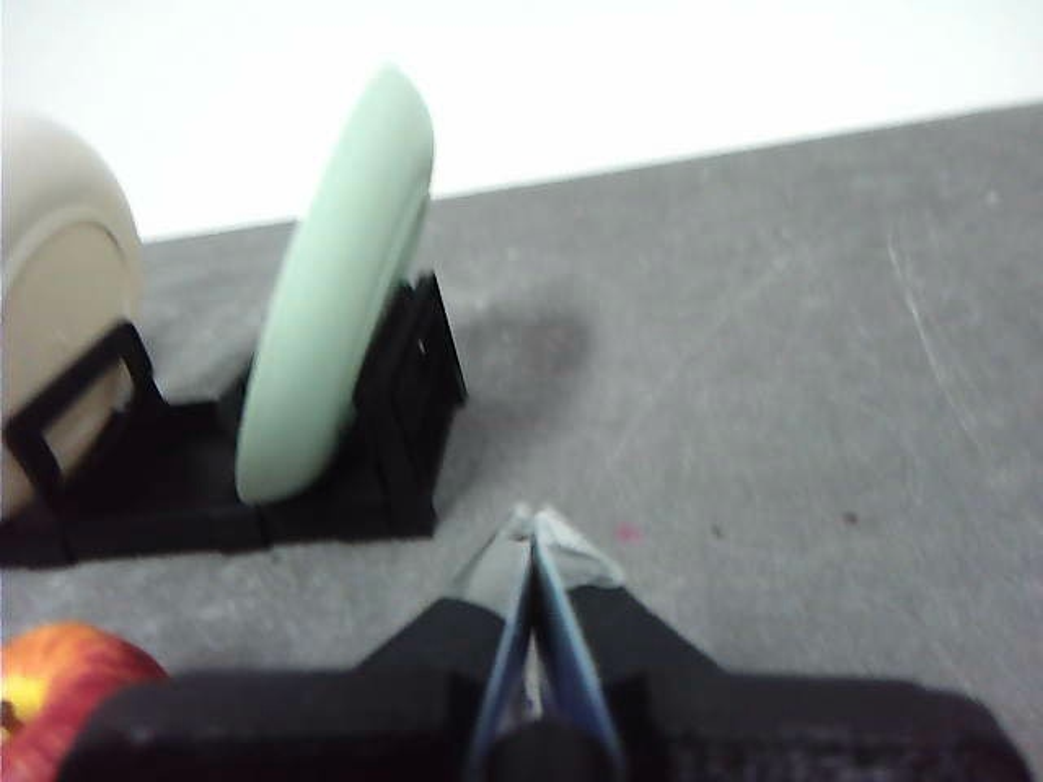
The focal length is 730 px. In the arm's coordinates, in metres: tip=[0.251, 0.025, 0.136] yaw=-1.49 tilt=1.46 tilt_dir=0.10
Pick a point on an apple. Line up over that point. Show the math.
Apple: at (62, 667)
Where the gripper would land: below the image
Error right in the image ≈ -0.145 m
Error up in the image ≈ 0.043 m
Image right, in the arm's axes = (cos(yaw), sin(yaw)) = (cos(-1.49), sin(-1.49)) = (0.081, -0.997)
Image up, in the arm's axes = (-sin(yaw), cos(yaw)) = (0.997, 0.081)
Move = error right × image right + error up × image up = -0.145 × (0.081, -0.997) + 0.043 × (0.997, 0.081) = (0.031, 0.148) m
Target = tip + move = (0.251, 0.025) + (0.031, 0.148) = (0.282, 0.173) m
Distance to move = √(0.031² + 0.148²) = 0.151 m
Already lined up (within 0.02 m)? 0.151 ≥ 0.02, so no
